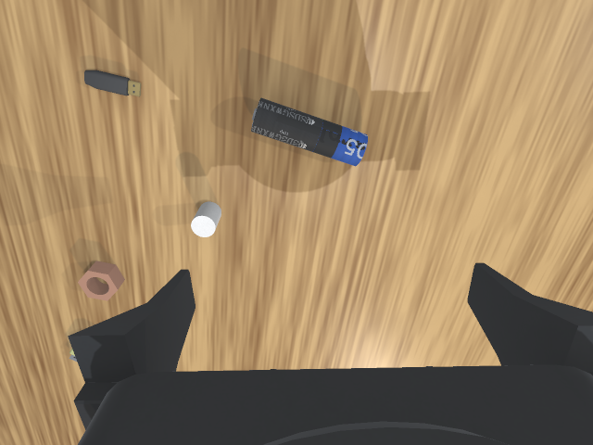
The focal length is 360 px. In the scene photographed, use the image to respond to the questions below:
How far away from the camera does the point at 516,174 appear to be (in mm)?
250

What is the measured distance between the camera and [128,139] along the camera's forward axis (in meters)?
0.24

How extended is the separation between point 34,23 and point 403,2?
211 millimetres

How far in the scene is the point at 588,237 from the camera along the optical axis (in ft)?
0.90

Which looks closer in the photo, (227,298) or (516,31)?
(516,31)

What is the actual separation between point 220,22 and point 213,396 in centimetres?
20.3

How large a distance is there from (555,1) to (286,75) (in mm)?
157

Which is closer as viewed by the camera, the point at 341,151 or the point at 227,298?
the point at 341,151

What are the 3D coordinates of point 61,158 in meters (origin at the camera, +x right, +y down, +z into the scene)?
(-0.158, -0.043, 0.243)

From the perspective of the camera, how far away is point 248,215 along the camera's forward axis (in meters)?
0.26

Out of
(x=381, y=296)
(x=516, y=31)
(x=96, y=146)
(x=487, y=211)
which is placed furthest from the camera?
(x=381, y=296)

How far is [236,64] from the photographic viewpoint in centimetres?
21.7

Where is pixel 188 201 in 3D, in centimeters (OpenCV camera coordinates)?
(-7.7, -1.5, 25.8)

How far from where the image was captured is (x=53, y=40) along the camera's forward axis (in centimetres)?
21.1

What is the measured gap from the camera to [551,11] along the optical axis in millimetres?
206

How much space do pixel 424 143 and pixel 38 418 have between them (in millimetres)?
446

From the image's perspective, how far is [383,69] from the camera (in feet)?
0.72
